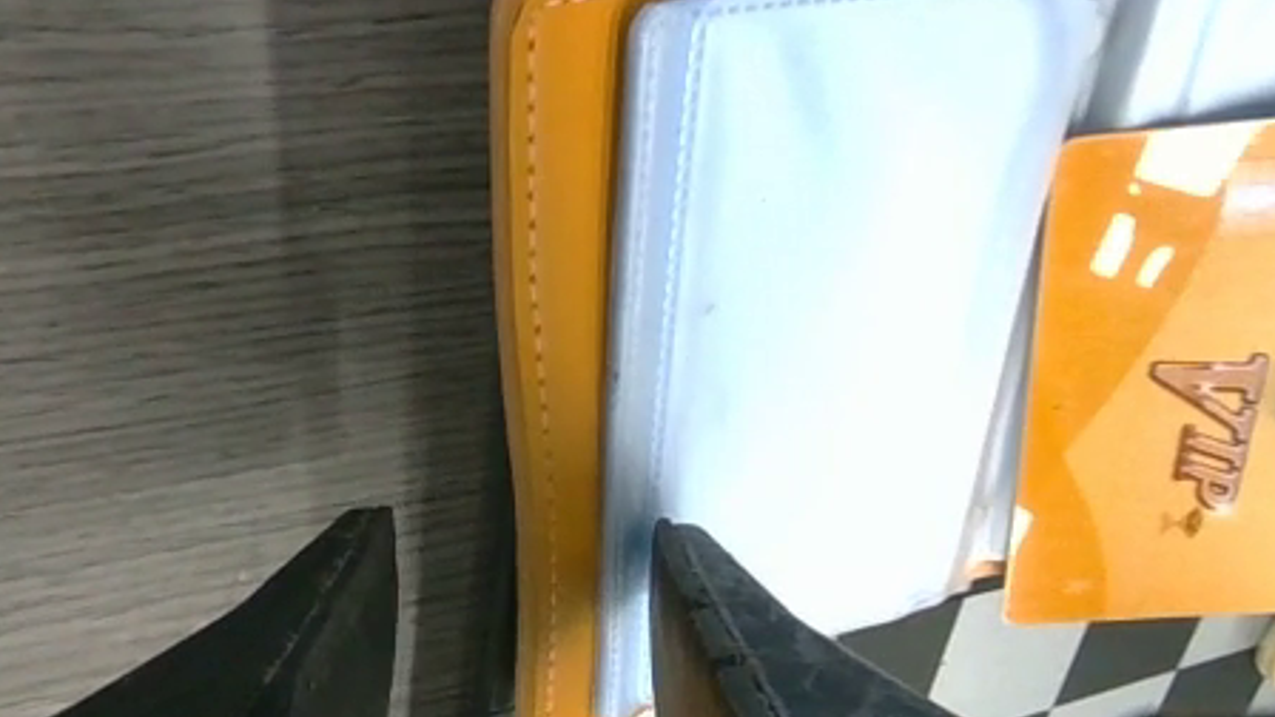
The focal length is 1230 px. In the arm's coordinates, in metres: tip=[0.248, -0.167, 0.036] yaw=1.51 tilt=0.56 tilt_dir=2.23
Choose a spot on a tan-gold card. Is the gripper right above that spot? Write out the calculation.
Tan-gold card: pixel (1253, 243)
Spot straight below the gripper: (511, 538)
Error right in the image ≈ 0.096 m
Error up in the image ≈ 0.028 m
Image right, in the arm's axes = (cos(yaw), sin(yaw)) = (cos(1.51), sin(1.51)) = (0.061, 0.998)
Image up, in the arm's axes = (-sin(yaw), cos(yaw)) = (-0.998, 0.061)
Move = error right × image right + error up × image up = 0.096 × (0.061, 0.998) + 0.028 × (-0.998, 0.061) = (-0.022, 0.098) m
New position = tip + move = (0.248, -0.167) + (-0.022, 0.098) = (0.226, -0.069) m
Distance to move = √((-0.022)² + 0.098²) = 0.100 m
Lined up (within 0.02 m)? 0.100 ≥ 0.02, so no
